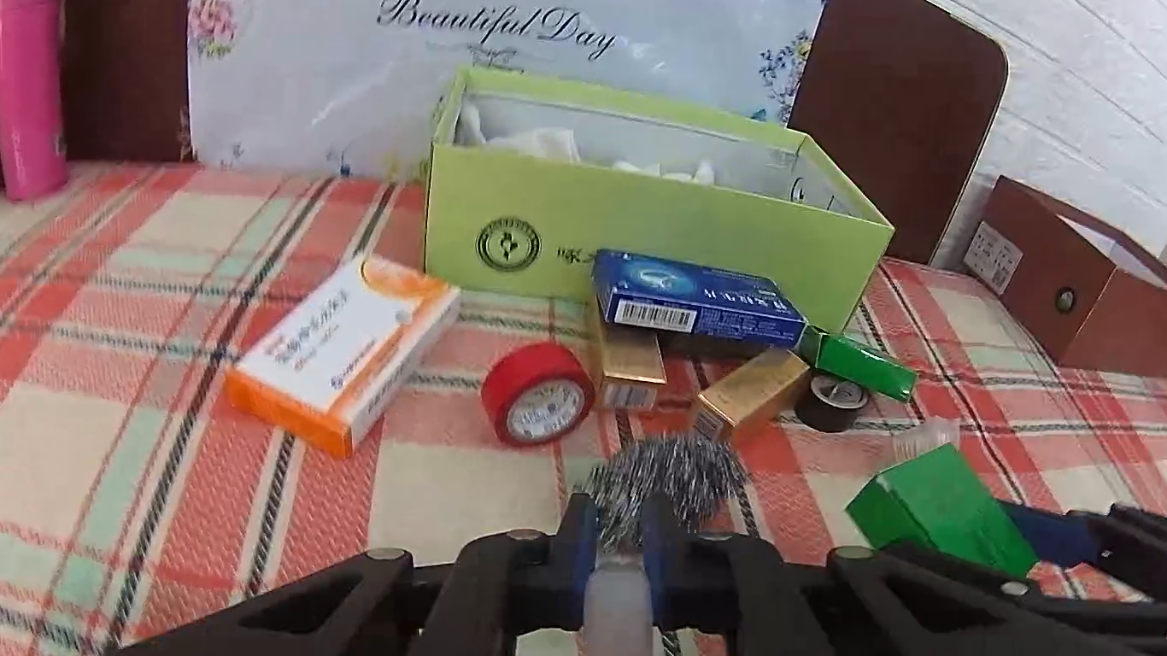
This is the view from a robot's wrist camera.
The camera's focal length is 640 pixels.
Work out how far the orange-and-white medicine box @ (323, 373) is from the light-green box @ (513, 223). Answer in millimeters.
133 millimetres
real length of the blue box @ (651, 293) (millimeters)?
115 millimetres
